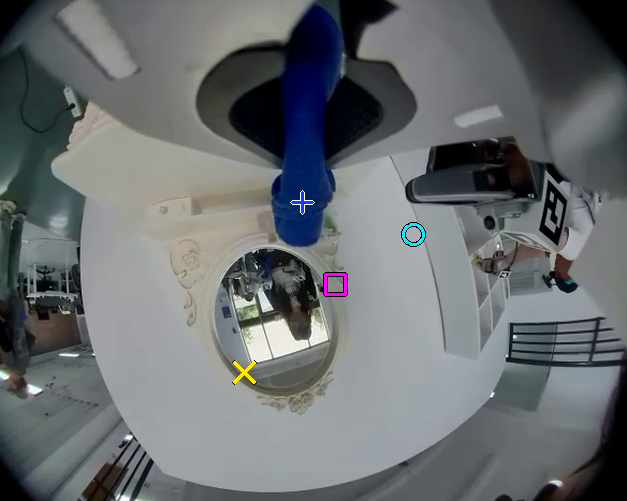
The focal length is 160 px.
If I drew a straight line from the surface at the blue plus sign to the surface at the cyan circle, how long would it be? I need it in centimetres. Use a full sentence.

distance from the surface at the blue plus sign to the surface at the cyan circle is roughly 108.3 centimetres

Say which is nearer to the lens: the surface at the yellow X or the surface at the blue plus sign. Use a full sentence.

From the camera's viewpoint, the closer of the surface at the yellow X and the surface at the blue plus sign is the surface at the blue plus sign.

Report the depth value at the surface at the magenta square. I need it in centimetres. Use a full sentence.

The camera's distance to the surface at the magenta square comes out to 62.6 centimetres.

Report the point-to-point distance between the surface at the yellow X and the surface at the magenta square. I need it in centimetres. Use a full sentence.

The distance separating the surface at the yellow X and the surface at the magenta square is roughly 49.4 centimetres.

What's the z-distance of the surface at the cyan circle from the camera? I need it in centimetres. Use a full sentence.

From where the picture was taken, the surface at the cyan circle is about 94.4 centimetres away.

